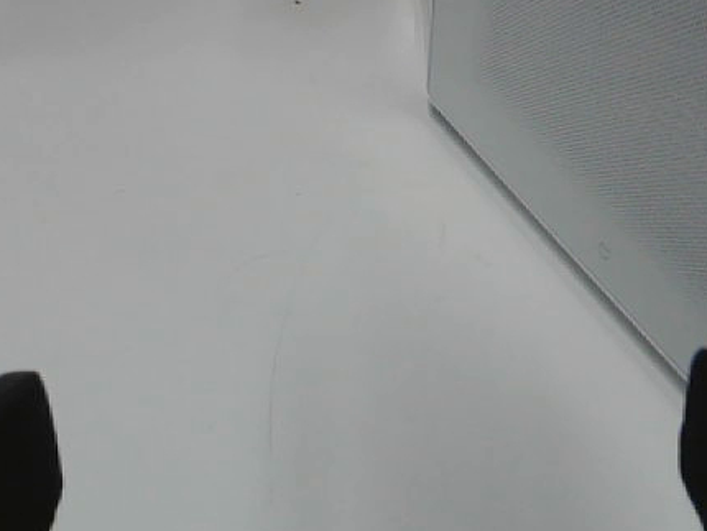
From the point at x=104, y=122, how far is the point at x=252, y=40? [cm]

Approximately 12.9cm.

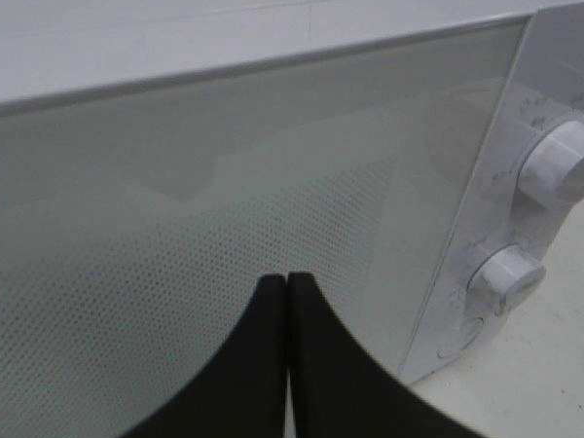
From the point at x=475, y=141, how far is the point at x=346, y=27? [cm]

Approximately 6.6cm.

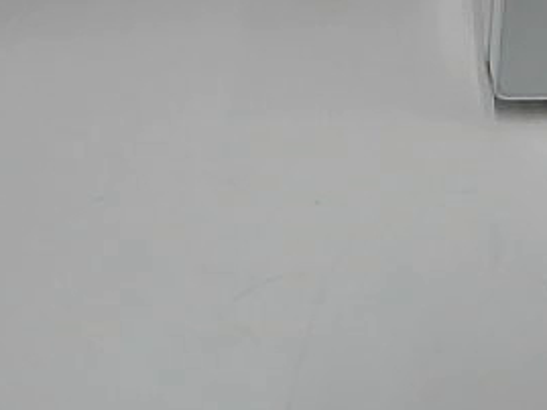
From the point at x=391, y=352, how far is the point at x=45, y=177? [cm]

Approximately 20.9cm.

